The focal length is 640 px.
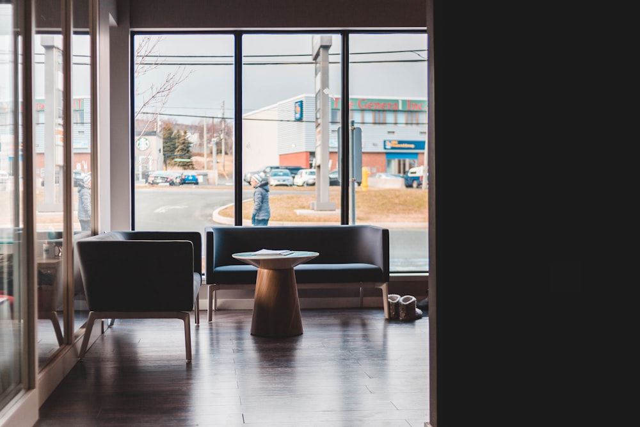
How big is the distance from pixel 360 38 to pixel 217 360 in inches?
156

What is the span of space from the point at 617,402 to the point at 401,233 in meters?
4.57

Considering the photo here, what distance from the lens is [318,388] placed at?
3758 millimetres

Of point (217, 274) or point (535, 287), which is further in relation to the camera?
point (217, 274)

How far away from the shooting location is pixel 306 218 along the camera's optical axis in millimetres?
6980

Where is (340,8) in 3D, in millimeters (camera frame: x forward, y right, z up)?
(6766, 219, 2160)

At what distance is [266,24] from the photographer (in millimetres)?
6715

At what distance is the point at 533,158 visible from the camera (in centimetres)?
257

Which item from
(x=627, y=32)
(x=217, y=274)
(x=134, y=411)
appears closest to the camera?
(x=627, y=32)

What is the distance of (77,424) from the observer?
3.15 metres

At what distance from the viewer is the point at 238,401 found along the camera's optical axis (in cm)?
351

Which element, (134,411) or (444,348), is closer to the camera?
(444,348)

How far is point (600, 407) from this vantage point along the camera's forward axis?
8.29 ft

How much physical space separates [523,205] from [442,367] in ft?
2.42

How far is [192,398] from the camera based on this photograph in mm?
3568

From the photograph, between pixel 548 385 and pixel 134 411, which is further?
pixel 134 411

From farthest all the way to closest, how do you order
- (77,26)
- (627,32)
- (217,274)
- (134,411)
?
(217,274), (77,26), (134,411), (627,32)

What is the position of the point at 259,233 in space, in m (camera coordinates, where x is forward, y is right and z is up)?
(6.67, -0.63, -0.21)

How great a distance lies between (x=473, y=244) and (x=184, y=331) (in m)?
3.03

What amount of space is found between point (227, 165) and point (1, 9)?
4.19m

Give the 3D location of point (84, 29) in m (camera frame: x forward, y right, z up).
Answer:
(4.90, -1.80, 1.41)

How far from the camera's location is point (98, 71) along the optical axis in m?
5.58

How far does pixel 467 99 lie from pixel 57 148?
8.68ft
